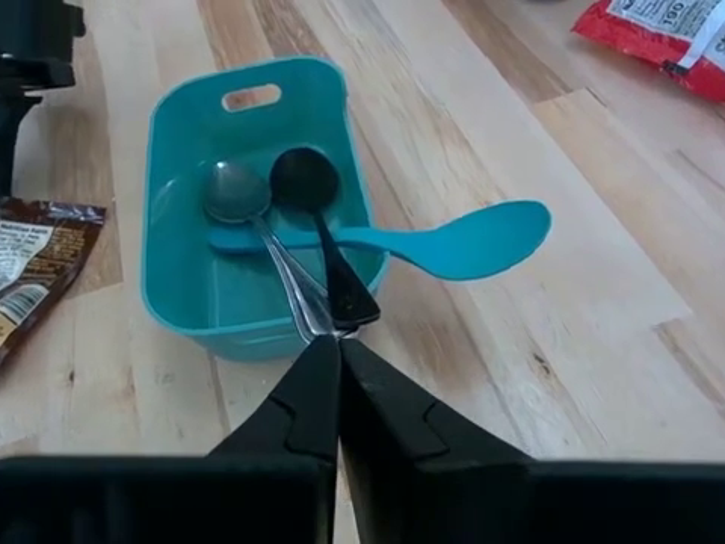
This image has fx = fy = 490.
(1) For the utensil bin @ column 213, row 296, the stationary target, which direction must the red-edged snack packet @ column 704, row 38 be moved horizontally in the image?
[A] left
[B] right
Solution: [A] left
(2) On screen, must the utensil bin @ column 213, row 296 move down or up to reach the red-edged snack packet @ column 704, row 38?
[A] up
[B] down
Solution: [A] up
